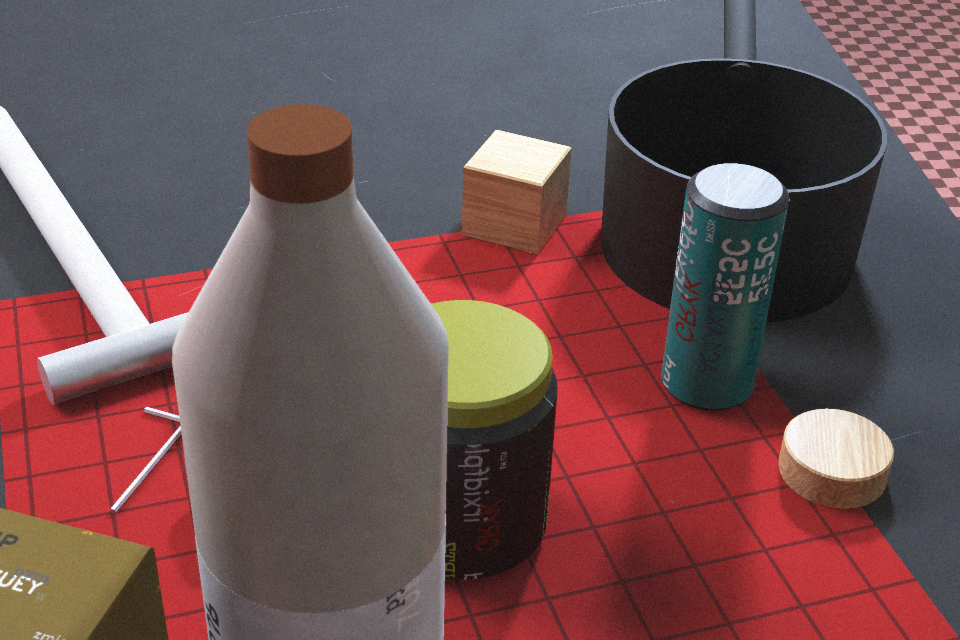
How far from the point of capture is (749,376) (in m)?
0.78

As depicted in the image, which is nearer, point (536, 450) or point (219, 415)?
point (219, 415)

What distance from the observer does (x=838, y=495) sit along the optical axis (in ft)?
2.37

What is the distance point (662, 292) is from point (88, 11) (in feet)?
1.97

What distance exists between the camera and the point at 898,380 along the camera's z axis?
0.82 m

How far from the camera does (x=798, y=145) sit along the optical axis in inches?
37.23

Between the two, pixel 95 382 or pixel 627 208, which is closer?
pixel 95 382

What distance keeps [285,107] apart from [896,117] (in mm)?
2502

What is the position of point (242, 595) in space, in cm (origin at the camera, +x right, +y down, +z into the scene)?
(-7.9, 9.1, 46.5)

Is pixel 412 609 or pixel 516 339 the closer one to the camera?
pixel 412 609

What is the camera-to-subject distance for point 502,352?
25.36 inches

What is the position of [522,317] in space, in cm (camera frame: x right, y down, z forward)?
(2.0, -0.1, 66.6)

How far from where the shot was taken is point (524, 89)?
1094 millimetres

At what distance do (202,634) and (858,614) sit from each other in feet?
1.02

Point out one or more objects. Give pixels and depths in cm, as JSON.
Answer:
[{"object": "can", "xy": [723, 284], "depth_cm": 73.3}, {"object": "bottle", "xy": [314, 409], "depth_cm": 41.4}]

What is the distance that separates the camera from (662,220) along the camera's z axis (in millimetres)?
834

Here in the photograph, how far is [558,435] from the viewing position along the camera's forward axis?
30.27 inches

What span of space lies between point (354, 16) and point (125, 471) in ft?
1.88
